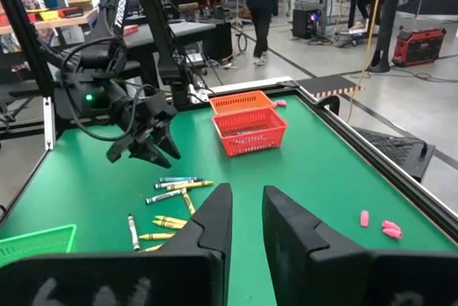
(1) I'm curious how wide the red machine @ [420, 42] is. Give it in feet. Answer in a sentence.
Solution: I'd say 1.6 feet.
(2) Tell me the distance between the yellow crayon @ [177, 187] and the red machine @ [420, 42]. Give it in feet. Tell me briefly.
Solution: Somewhere around 12.3 feet.
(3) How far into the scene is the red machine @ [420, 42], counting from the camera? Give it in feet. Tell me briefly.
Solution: Around 10.5 feet.
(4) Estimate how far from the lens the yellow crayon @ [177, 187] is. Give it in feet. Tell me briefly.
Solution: Estimated at 1.8 feet.
